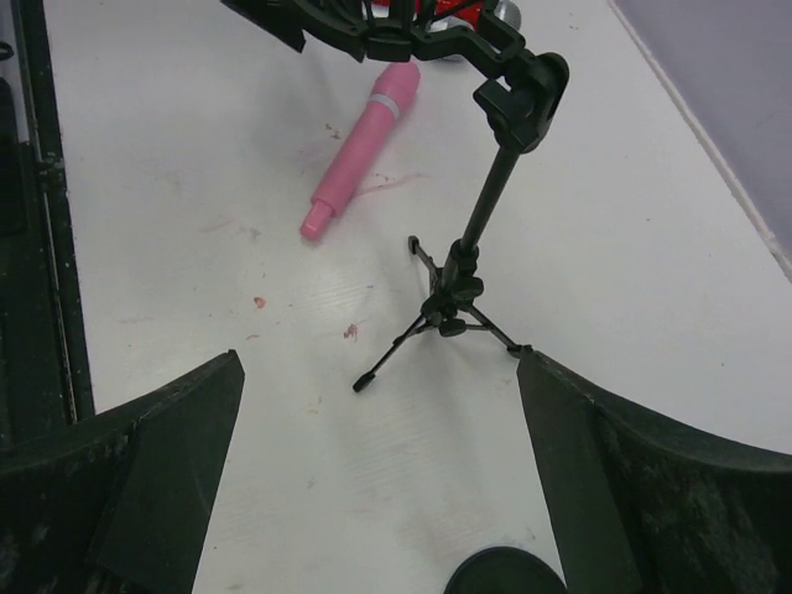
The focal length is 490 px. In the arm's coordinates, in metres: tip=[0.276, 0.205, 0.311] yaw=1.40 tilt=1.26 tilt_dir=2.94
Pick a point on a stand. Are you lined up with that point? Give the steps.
Stand: at (517, 111)
Spot straight below the gripper: (360, 451)
Offset right in the picture ≈ 0.048 m
Offset up in the picture ≈ 0.092 m
Picture right, in the arm's axes = (cos(yaw), sin(yaw)) = (cos(1.40), sin(1.40)) = (0.170, 0.985)
Picture up, in the arm's axes = (-sin(yaw), cos(yaw)) = (-0.985, 0.170)
Move = offset right · picture right + offset up · picture up = 0.048 · (0.170, 0.985) + 0.092 · (-0.985, 0.170) = (-0.082, 0.063) m
Goal = tip + move = (0.276, 0.205) + (-0.082, 0.063) = (0.194, 0.268) m
Length of the move = √((-0.082)² + 0.063²) = 0.103 m
Lined up (within 0.02 m)? 0.103 ≥ 0.02, so no
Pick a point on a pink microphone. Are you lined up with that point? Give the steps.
Pink microphone: at (394, 89)
Spot straight below the gripper: (360, 451)
Offset right in the picture ≈ 0.027 m
Offset up in the picture ≈ 0.371 m
Picture right, in the arm's axes = (cos(yaw), sin(yaw)) = (cos(1.40), sin(1.40)) = (0.170, 0.985)
Picture up, in the arm's axes = (-sin(yaw), cos(yaw)) = (-0.985, 0.170)
Move = offset right · picture right + offset up · picture up = 0.027 · (0.170, 0.985) + 0.371 · (-0.985, 0.170) = (-0.361, 0.090) m
Goal = tip + move = (0.276, 0.205) + (-0.361, 0.090) = (-0.085, 0.295) m
Length of the move = √((-0.361)² + 0.090²) = 0.372 m
Lined up (within 0.02 m)? 0.372 ≥ 0.02, so no
